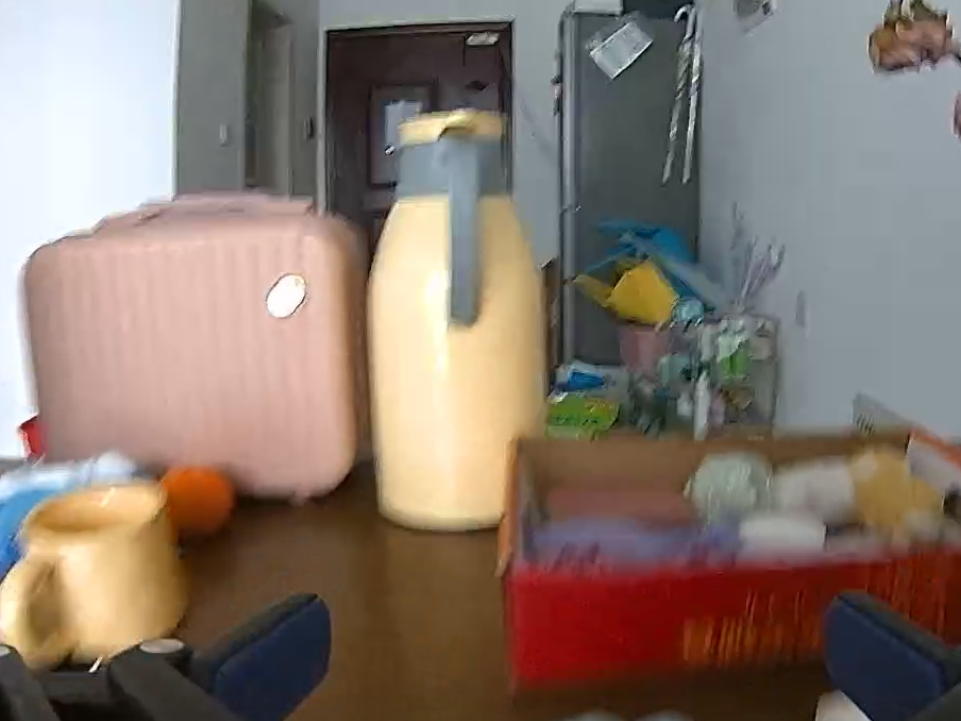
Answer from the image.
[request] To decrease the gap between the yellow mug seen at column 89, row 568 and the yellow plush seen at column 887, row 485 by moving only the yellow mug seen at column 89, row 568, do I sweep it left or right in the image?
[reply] Right
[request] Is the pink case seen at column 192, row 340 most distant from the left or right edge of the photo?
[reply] Right
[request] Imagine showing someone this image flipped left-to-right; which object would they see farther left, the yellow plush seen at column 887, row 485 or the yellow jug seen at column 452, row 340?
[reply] The yellow plush
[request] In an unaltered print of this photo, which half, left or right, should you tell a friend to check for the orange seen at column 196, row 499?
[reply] Left
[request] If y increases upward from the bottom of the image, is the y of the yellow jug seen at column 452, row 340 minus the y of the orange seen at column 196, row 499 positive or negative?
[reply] Positive
